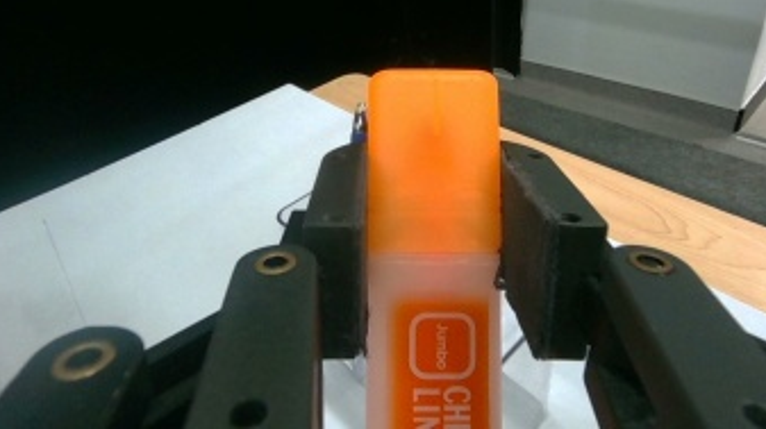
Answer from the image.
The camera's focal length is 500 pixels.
the translucent orange cap aperture needed: 25 mm
